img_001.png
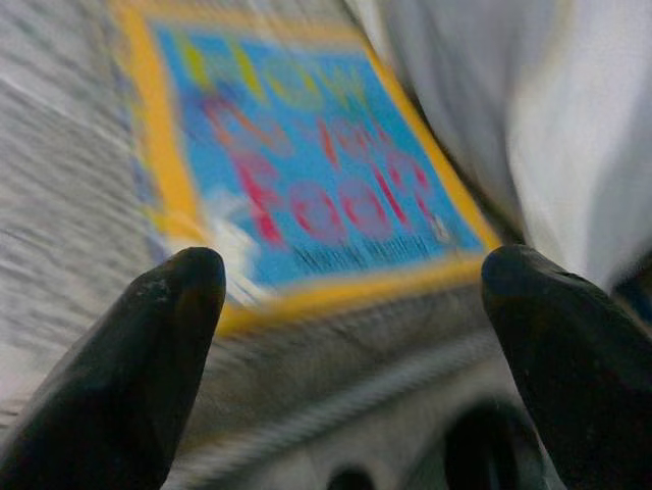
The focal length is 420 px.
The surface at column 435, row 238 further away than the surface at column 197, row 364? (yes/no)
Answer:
Yes
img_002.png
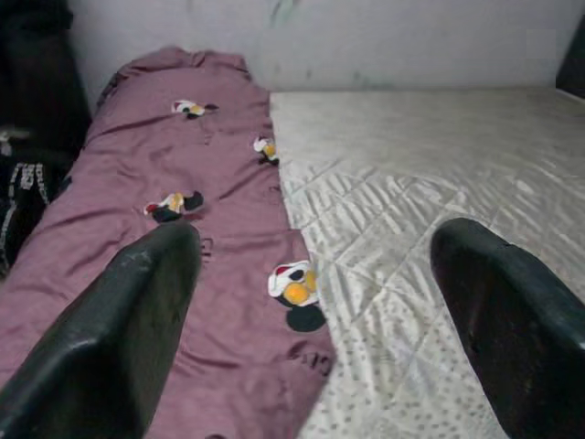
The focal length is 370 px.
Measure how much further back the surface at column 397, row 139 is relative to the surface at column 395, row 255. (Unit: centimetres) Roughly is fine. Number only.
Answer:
39
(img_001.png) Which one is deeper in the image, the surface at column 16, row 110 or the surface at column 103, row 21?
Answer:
surface at column 103, row 21
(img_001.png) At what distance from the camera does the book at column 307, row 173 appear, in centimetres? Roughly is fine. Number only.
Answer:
19
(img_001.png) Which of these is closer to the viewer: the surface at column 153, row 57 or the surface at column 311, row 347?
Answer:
surface at column 311, row 347
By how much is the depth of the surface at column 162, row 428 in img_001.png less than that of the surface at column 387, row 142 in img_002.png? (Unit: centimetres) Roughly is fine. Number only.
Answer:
97
